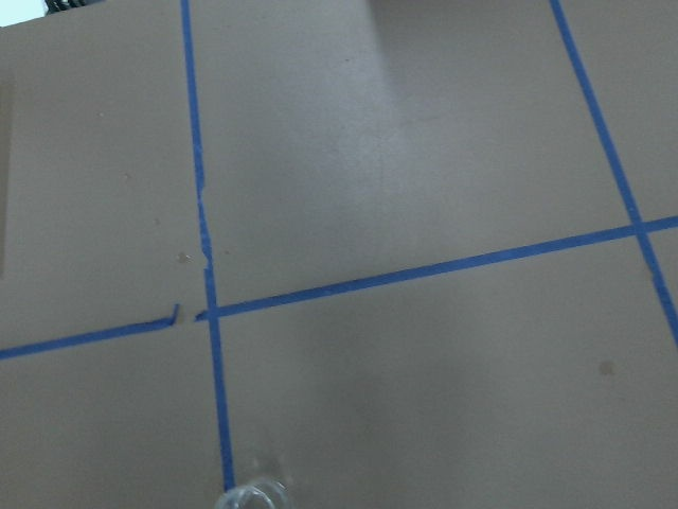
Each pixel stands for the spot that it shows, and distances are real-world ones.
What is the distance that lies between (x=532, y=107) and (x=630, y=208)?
0.440ft

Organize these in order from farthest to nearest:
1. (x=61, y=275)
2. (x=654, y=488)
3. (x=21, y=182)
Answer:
1. (x=21, y=182)
2. (x=61, y=275)
3. (x=654, y=488)

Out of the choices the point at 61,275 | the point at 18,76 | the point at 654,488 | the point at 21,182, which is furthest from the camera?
the point at 18,76

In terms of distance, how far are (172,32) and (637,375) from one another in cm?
59.1

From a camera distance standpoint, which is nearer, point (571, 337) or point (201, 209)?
point (571, 337)

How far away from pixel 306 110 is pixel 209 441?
13.29 inches

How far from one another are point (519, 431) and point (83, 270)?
0.439 meters

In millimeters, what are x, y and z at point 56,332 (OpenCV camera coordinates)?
(-279, 78, 481)

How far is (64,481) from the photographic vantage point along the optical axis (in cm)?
44.1

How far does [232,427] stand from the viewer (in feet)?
1.433

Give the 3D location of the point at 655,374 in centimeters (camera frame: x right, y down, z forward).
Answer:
(26.3, 10.2, 40.8)

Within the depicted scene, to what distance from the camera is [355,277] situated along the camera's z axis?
18.16 inches

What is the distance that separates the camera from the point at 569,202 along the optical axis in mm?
457

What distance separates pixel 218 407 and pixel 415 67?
39.2 cm

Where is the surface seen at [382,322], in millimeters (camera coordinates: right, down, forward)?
(39, 64, 447)

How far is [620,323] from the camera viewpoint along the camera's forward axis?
1.387ft

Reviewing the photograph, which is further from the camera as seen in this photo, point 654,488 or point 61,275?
point 61,275

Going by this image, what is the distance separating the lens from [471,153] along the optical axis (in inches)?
18.97

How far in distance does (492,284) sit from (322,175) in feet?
0.640

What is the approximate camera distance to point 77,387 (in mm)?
463

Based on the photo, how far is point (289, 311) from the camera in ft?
1.509

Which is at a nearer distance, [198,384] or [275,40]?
[198,384]

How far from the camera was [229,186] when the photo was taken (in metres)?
0.503
